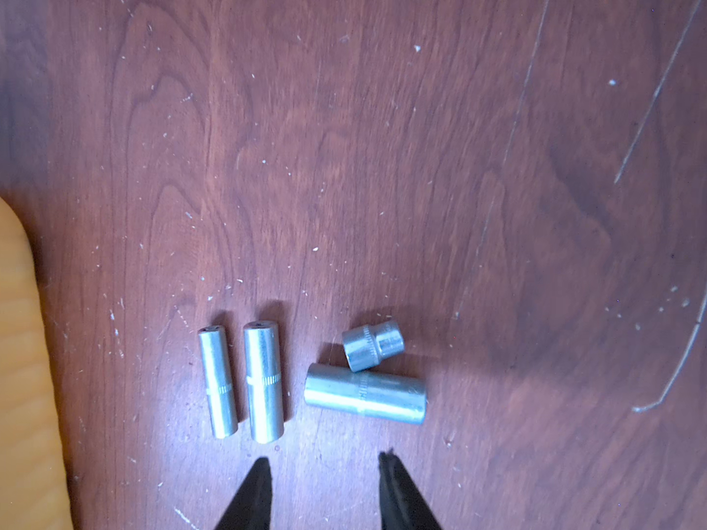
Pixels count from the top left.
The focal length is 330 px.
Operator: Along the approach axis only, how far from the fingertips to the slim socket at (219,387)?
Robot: 0.051 m
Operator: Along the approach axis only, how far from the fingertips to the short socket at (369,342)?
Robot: 0.042 m
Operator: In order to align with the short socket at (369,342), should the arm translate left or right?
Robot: right
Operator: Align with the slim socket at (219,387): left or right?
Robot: left
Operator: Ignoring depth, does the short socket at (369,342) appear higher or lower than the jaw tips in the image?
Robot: higher
